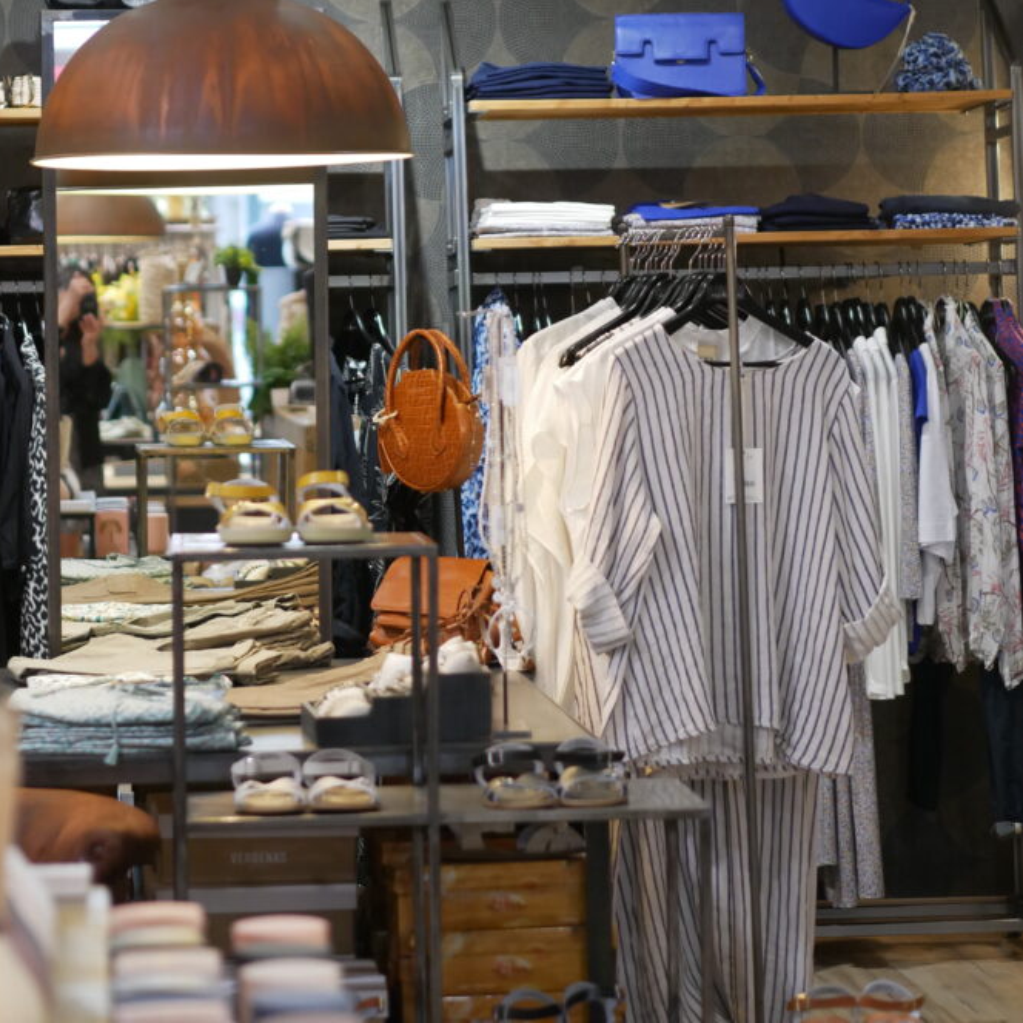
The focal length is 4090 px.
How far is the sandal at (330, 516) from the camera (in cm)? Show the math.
Edges: (296, 526), (372, 526)
Physical size across the view ≈ 11.0 cm
Apparent size = 372 − 296 = 76 px
Depth = focal length × physical size / apparent size = 4090 × 11.0 / 76 = 592.0 cm
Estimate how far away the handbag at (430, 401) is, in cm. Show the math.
Edges: (430, 328), (429, 494)
Physical size across the view ≈ 32.0 cm
Apparent size = √((430 − 429)² + (494 − 328)²) = 166 px
Depth = focal length × physical size / apparent size = 4090 × 32.0 / 166 = 788.4 cm
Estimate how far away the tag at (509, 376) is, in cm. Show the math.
Edges: (508, 355), (508, 404)
Physical size across the view ≈ 8.2 cm
Apparent size = 404 − 355 = 49 px
Depth = focal length × physical size / apparent size = 4090 × 8.2 / 49 = 684.4 cm
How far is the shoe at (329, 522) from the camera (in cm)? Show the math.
Edges: (296, 527), (372, 527)
Physical size across the view ≈ 11.1 cm
Apparent size = 372 − 296 = 76 px
Depth = focal length × physical size / apparent size = 4090 × 11.1 / 76 = 597.4 cm
